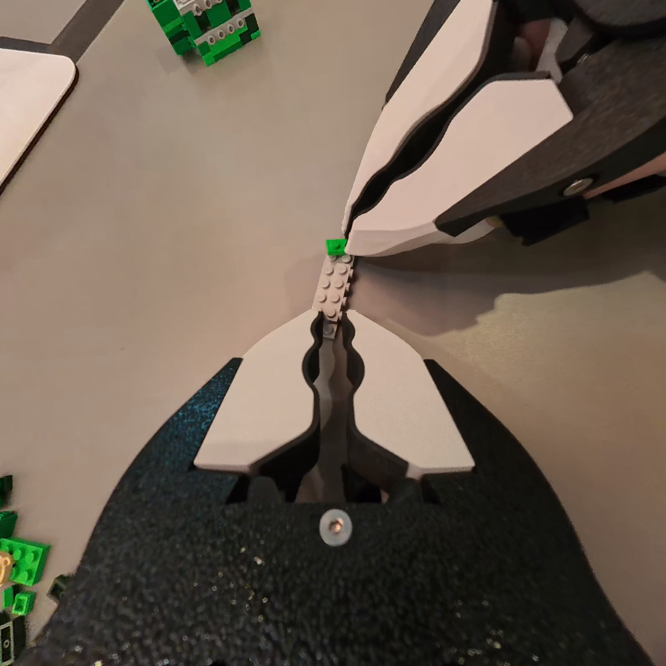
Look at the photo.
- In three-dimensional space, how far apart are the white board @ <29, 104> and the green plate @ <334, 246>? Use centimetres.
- 31.0 centimetres
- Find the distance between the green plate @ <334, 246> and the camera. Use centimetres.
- 14.6 centimetres
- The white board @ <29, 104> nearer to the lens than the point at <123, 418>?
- no
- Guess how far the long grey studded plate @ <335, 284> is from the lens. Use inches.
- 5.8 inches
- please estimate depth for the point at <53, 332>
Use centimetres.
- 17.7 centimetres
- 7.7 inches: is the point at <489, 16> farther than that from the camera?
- no
